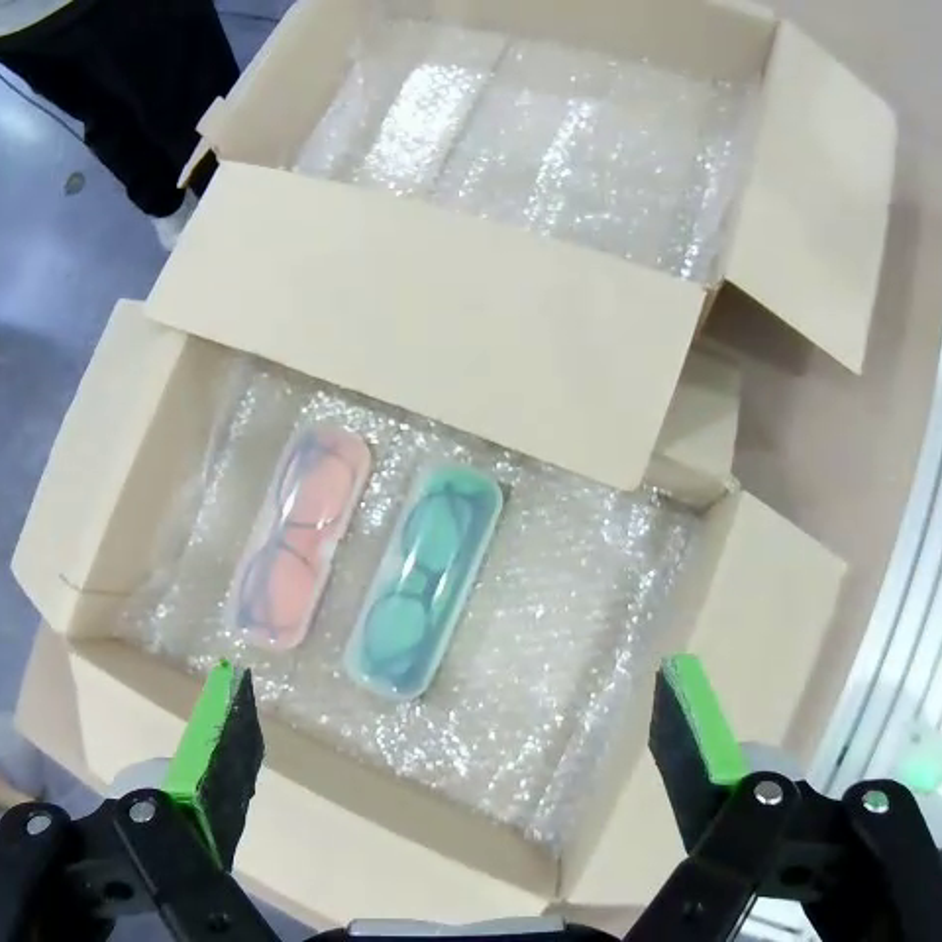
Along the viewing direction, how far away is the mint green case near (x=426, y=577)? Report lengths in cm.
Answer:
Seen from the camera, the mint green case near (x=426, y=577) lies at a depth of 46.4 centimeters.
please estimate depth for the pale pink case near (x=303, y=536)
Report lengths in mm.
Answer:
In camera coordinates, the pale pink case near (x=303, y=536) has a depth of 506 millimeters.
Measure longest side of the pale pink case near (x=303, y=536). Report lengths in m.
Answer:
Judging from the image, the pale pink case near (x=303, y=536) is about 0.169 meters long.
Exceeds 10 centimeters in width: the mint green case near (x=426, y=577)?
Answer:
no
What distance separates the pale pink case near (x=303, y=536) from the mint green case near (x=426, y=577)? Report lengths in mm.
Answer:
distance from the pale pink case near (x=303, y=536) to the mint green case near (x=426, y=577) is roughly 101 millimeters
